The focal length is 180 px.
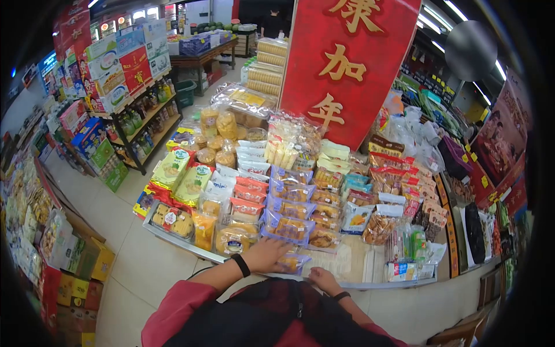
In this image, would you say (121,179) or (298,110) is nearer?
(298,110)

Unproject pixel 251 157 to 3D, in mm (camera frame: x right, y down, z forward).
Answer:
(-71, -58, 789)

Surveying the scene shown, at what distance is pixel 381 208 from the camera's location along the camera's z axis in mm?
661

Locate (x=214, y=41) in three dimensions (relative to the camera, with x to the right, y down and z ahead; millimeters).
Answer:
(-797, -1949, 2090)

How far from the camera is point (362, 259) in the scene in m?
0.664

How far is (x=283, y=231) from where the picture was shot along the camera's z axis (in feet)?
1.942

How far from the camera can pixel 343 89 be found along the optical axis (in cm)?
68.0

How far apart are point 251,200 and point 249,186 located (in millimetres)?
64

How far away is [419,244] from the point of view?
22.87 inches

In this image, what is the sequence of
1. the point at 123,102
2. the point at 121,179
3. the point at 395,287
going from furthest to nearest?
the point at 121,179 → the point at 123,102 → the point at 395,287

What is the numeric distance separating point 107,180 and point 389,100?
2.547 m

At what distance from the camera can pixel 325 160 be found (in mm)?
805

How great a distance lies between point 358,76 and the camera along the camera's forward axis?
59.9 centimetres

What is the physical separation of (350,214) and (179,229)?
72.6 cm

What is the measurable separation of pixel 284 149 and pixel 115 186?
5.804ft

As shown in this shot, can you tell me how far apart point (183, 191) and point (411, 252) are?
112.7cm

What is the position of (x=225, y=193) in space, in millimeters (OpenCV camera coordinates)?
(-165, 92, 686)

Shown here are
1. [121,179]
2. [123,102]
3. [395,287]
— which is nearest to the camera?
[395,287]

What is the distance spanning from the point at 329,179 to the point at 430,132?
5.179ft

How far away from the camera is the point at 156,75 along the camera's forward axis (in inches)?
51.17

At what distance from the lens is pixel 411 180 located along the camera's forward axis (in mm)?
767

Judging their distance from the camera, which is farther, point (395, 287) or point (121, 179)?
point (121, 179)
